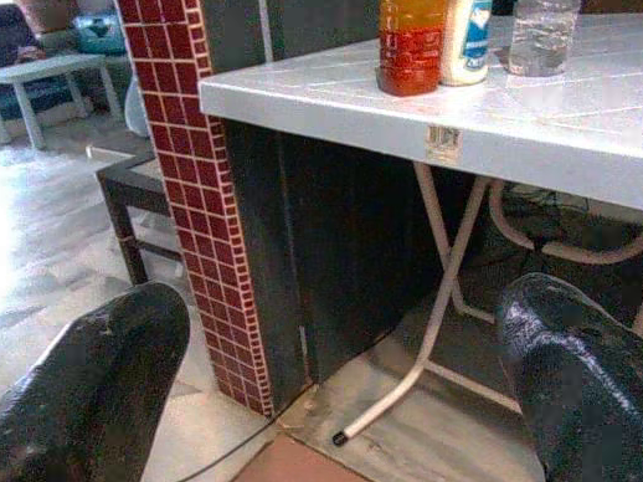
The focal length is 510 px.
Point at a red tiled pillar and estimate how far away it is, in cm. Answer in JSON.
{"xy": [161, 18], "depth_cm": 69.2}
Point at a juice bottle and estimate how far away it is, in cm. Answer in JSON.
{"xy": [412, 11], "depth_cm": 47.8}
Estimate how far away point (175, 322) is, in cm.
9.5
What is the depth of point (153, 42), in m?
0.727
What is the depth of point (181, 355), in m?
0.100
